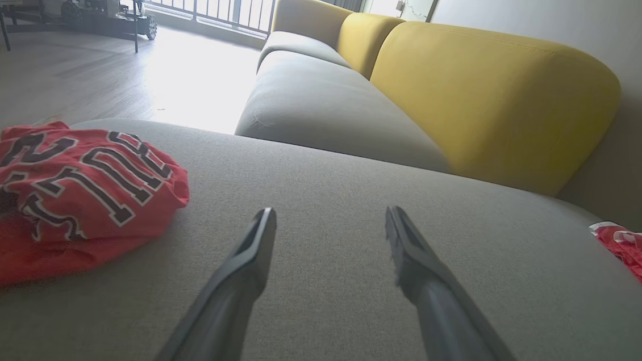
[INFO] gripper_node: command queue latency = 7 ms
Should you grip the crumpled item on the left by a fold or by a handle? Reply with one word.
Fold
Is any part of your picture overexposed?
Yes, the patch of floor near the railing is washed out by bright light.
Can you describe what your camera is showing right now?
I'm looking across a grey seat, with my two dark gripper fingers reaching into view from below. A crumpled red piece of fabric with dark, pale-edged lettering lies on the left, and a bit more red material shows at the right edge. Beyond that are a grey and yellow sofa, a bright floor and a railing in the background.
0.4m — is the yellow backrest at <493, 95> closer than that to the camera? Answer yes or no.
no
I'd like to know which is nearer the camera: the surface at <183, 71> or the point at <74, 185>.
The point at <74, 185> is nearer the lens.
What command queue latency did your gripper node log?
The logged command queue latency was 7 ms.
